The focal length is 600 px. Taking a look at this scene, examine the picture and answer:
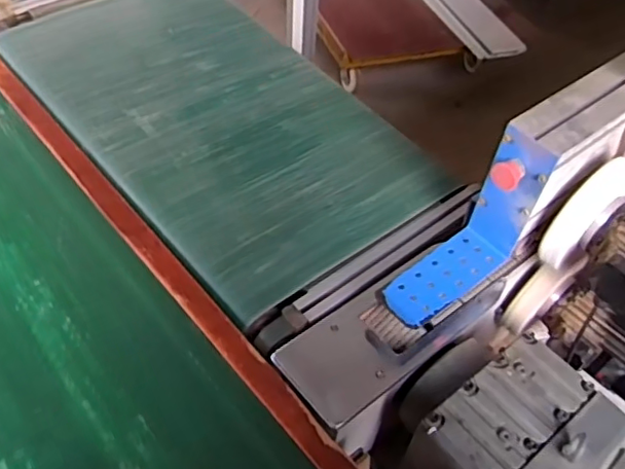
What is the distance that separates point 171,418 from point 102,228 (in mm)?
333

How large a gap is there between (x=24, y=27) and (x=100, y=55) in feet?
0.744

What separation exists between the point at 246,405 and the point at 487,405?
32.1 cm

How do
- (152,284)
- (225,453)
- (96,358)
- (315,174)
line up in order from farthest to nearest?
(315,174) → (152,284) → (96,358) → (225,453)

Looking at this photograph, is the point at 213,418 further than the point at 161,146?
No

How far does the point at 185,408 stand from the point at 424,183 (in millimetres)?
562

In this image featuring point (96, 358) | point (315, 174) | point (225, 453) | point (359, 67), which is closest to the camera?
point (225, 453)

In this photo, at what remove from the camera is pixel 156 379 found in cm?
77.0

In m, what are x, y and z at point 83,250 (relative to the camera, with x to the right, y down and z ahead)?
(-0.339, 0.024, 0.897)

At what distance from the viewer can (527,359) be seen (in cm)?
84.6

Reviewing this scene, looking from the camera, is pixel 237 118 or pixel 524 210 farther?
pixel 237 118

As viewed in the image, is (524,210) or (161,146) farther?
(161,146)

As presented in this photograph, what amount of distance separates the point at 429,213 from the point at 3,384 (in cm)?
67.8

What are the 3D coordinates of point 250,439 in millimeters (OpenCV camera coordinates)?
(-75, 250, 725)

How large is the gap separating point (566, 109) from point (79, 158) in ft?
2.504

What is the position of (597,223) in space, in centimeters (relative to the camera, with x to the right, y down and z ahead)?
(40.2, -1.5, 84.1)

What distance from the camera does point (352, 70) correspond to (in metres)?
2.707

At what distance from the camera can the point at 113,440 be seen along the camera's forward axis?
713 mm

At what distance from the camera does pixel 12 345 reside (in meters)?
0.785

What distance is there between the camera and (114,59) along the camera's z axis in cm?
117.1

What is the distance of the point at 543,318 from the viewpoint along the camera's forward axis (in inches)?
38.94

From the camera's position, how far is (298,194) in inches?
39.01

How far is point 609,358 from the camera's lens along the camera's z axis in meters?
0.903
